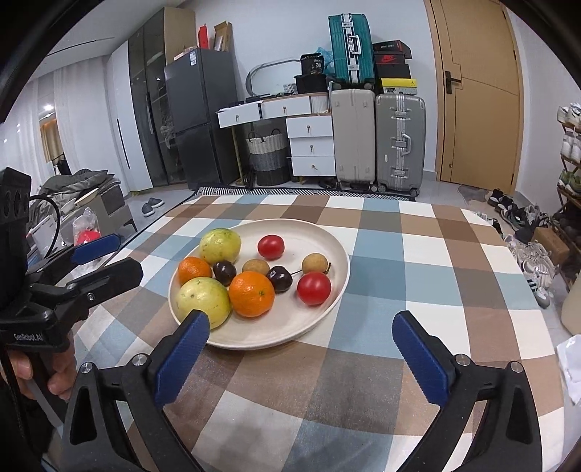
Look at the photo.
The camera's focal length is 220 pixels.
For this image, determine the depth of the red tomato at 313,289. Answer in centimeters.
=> 19.4 centimeters
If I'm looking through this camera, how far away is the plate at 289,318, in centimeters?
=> 19.8 centimeters
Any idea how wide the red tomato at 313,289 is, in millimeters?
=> 31 millimeters
